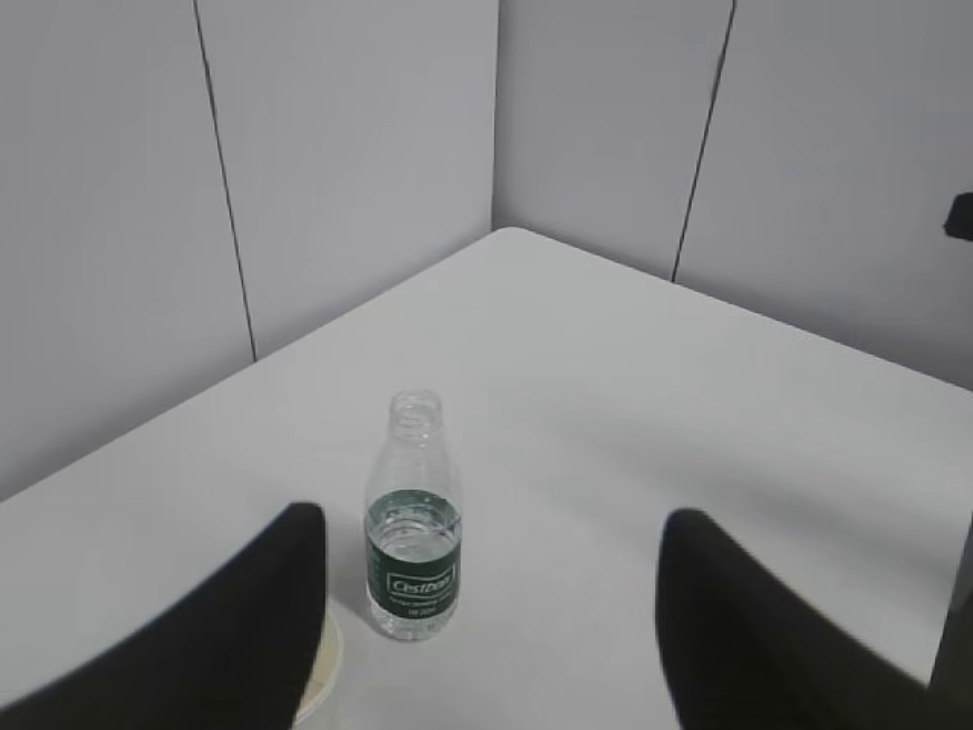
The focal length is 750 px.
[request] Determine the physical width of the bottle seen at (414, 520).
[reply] about 57 mm
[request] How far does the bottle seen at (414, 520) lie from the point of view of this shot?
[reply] about 443 mm
